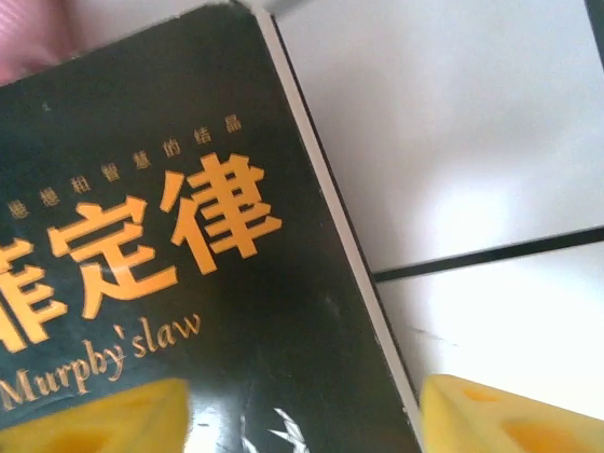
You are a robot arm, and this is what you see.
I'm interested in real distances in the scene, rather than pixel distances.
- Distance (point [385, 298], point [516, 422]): 76 mm
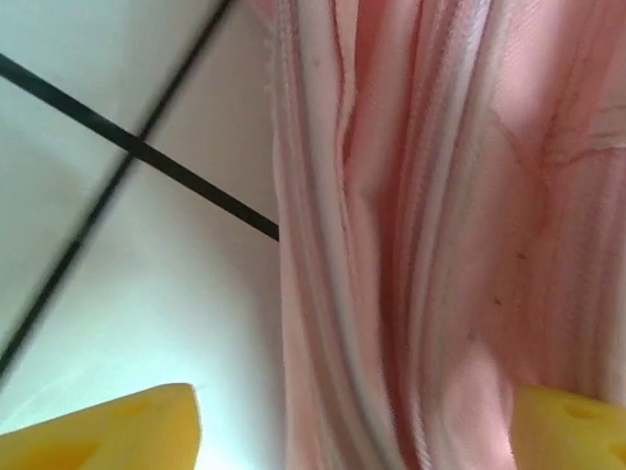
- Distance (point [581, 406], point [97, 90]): 116 mm
